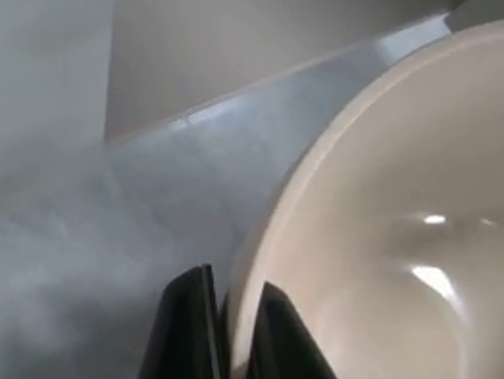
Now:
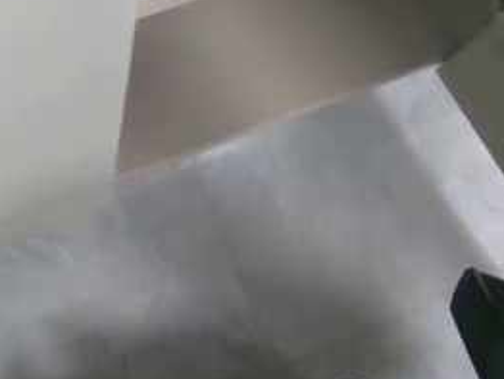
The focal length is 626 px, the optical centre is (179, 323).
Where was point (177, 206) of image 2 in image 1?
[173, 170]
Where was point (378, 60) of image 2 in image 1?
[380, 12]
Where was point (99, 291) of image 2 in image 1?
[93, 260]
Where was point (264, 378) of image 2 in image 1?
hidden
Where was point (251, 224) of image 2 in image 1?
[249, 187]
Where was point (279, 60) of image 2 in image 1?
[277, 12]
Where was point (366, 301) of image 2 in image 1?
hidden
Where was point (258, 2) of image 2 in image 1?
out of view
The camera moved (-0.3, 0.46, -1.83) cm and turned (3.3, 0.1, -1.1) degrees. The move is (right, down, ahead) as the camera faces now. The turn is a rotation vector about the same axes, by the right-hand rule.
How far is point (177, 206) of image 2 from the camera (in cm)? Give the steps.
In image 1: (173, 170)
Lens distortion: small
Without the rotation = (173, 170) rotated by (-3.3, -0.1, 1.1) degrees = (175, 208)
Disparity in x = 175 − 177 = -2 px, too small to triangulate
Depth ≈ 68.4 cm
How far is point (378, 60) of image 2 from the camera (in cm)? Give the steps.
In image 1: (380, 12)
Lens distortion: small
Without the rotation = (380, 12) rotated by (-3.3, -0.1, 1.1) degrees = (379, 60)
Disparity in x = 379 − 378 = 1 px, too small to triangulate
Depth ≈ 60.4 cm
